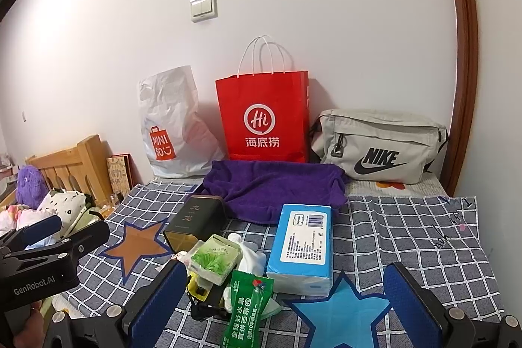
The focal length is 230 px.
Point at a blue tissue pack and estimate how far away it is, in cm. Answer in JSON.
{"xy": [300, 263], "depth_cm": 31.6}
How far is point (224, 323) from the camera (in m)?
0.289
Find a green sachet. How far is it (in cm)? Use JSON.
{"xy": [250, 291], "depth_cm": 27.9}
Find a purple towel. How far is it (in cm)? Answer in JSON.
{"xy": [254, 190], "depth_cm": 57.6}
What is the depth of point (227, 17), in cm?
52.8
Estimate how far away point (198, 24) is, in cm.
54.4
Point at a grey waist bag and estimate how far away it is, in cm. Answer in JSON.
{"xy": [375, 146], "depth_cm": 54.6}
